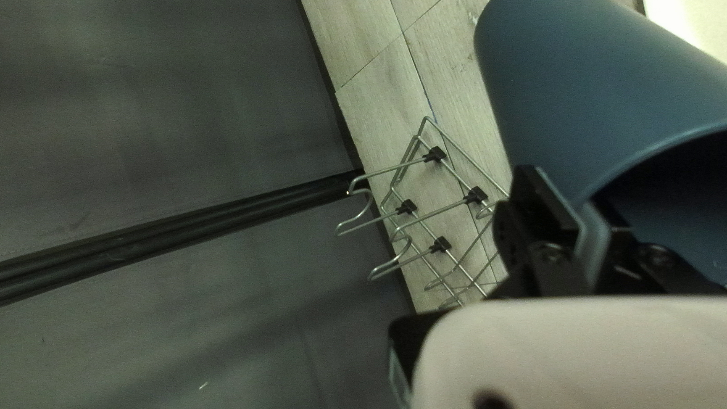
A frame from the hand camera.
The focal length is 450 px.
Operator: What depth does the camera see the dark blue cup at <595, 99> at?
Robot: ~5.0 inches
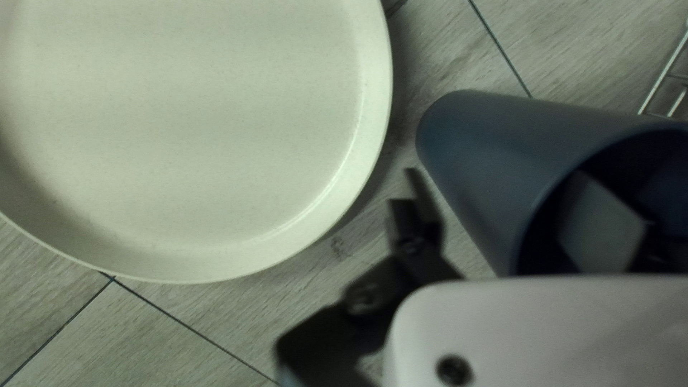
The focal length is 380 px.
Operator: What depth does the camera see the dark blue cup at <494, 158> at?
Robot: ~6.2 inches
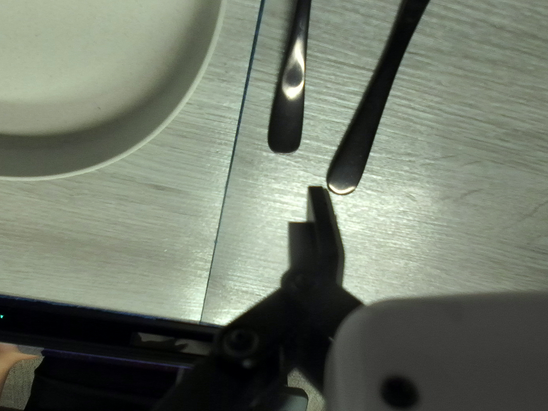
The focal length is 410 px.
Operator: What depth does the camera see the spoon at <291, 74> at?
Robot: ~9.0 inches
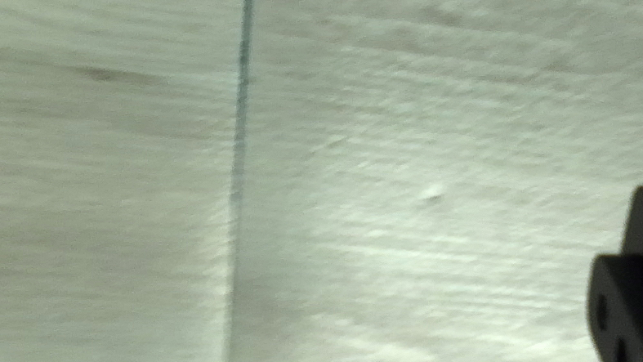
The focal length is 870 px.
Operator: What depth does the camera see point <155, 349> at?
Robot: ~12.5 inches
